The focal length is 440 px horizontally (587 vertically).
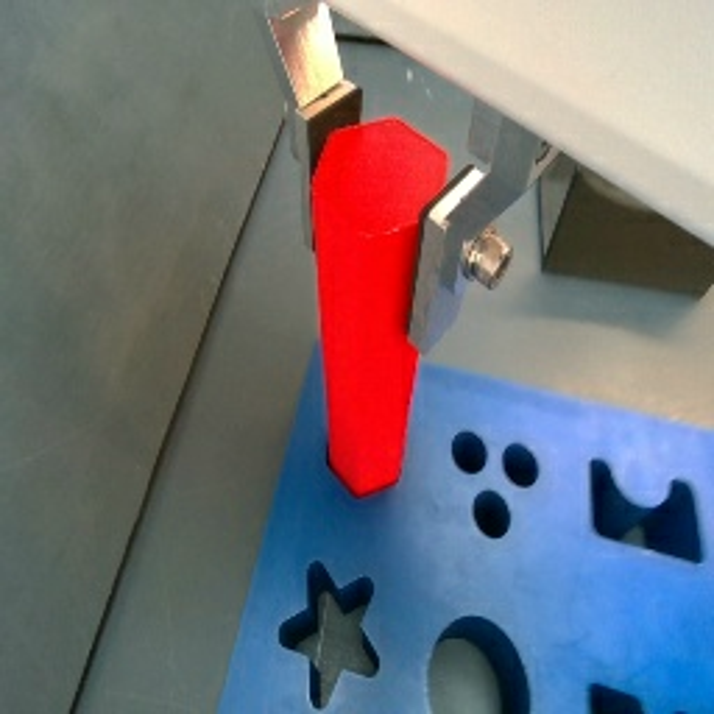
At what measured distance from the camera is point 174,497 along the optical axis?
0.277 m

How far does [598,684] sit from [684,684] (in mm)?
35

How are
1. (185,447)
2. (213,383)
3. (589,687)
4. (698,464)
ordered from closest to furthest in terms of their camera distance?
(589,687)
(698,464)
(185,447)
(213,383)

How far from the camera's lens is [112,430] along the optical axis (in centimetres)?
26.2

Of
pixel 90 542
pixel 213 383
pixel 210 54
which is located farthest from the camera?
pixel 210 54

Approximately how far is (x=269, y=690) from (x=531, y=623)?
0.118 meters

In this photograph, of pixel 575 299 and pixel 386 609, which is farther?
pixel 575 299

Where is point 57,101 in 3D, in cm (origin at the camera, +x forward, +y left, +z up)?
(26.9, 18.1, 12.0)

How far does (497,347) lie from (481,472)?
0.368 ft

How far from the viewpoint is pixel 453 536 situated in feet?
0.693

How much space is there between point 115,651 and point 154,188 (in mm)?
226

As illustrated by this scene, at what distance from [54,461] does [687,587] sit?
1.051 feet

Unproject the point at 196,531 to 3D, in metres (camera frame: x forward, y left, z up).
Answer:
(0.268, 0.094, -0.079)

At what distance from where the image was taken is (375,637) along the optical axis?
0.636 ft

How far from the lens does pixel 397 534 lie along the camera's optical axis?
21.3cm

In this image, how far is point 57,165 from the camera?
0.263 m

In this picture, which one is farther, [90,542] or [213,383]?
[213,383]

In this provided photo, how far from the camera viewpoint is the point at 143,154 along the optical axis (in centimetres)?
31.0

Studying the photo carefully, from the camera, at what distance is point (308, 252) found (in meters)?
0.362

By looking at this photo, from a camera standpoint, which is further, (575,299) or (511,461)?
(575,299)

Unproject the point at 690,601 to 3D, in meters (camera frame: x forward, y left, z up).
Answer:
(0.196, -0.154, -0.082)

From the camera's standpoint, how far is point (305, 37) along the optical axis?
0.407 feet

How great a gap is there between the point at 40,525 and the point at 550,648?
255mm
